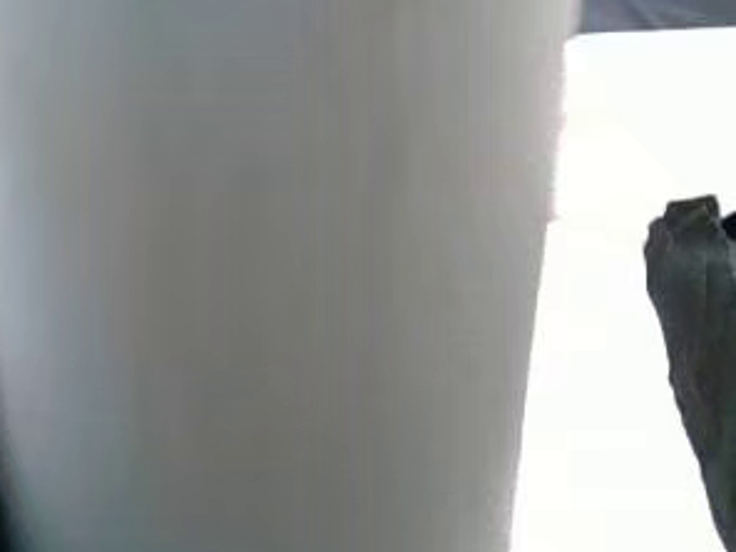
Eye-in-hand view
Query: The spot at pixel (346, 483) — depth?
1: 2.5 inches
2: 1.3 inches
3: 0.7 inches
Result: 1
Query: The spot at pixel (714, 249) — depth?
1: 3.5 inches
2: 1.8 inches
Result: 1
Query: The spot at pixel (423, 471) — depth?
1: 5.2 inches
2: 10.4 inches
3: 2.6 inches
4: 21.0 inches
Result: 3
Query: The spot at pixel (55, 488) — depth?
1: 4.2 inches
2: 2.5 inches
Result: 2
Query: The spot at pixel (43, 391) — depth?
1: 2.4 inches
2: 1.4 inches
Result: 1
